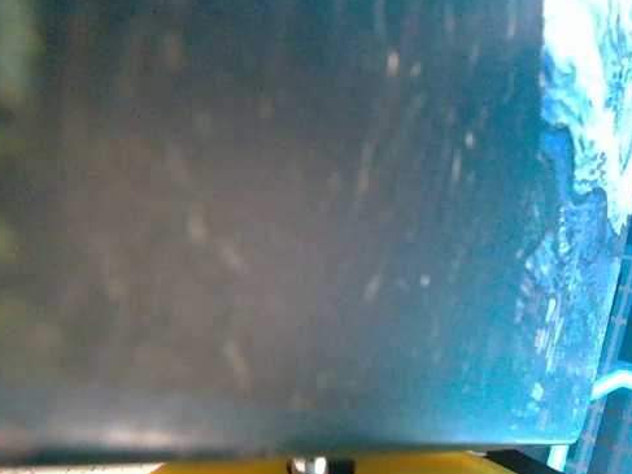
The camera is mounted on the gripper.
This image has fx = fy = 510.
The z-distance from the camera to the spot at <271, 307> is 4.6 cm.
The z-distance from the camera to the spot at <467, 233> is 6.5 cm.
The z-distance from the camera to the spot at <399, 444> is 6.1 cm.
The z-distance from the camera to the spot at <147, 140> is 3.7 cm.
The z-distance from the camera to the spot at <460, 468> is 7.0 cm.
